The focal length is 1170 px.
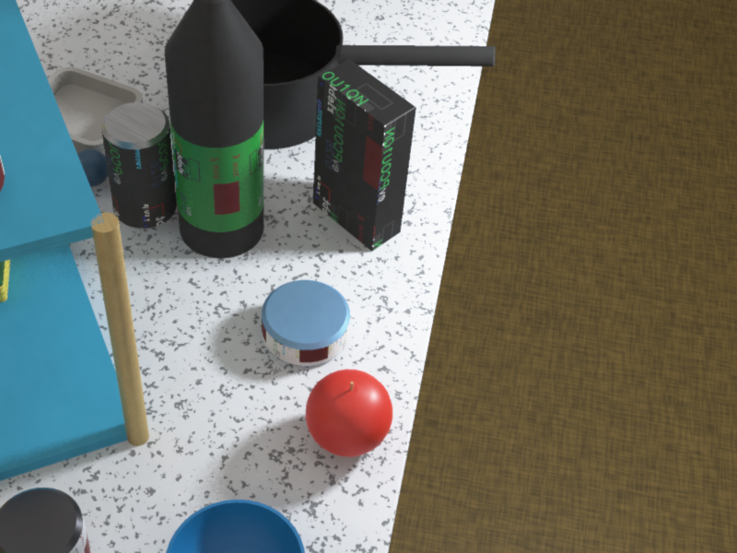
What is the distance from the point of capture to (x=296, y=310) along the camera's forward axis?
1120 millimetres

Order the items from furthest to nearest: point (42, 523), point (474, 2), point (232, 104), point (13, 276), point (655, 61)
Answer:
point (655, 61) → point (474, 2) → point (13, 276) → point (232, 104) → point (42, 523)

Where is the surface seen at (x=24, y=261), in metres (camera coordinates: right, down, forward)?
(-0.342, -0.015, 1.167)

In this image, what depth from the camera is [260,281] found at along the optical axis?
46.66 inches

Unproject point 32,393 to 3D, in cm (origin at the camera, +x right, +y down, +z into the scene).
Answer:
(-30.5, 10.6, 106.7)

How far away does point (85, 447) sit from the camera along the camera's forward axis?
103.7cm

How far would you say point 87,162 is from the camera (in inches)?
48.25

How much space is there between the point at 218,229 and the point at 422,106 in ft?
1.09

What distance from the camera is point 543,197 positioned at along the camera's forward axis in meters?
2.53

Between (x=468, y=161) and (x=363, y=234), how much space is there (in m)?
1.40

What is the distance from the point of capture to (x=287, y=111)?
4.168 ft

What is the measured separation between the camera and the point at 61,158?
882mm

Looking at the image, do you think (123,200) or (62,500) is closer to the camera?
(62,500)

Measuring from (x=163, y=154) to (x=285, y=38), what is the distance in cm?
30.3

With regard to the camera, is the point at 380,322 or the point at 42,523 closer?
the point at 42,523

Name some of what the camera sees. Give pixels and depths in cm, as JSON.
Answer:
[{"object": "can", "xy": [140, 164], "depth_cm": 114.6}, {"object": "ball", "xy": [94, 166], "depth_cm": 122.7}, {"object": "box", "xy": [361, 153], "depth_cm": 113.9}]

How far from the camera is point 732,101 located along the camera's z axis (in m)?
2.77

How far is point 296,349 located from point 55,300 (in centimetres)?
24.3
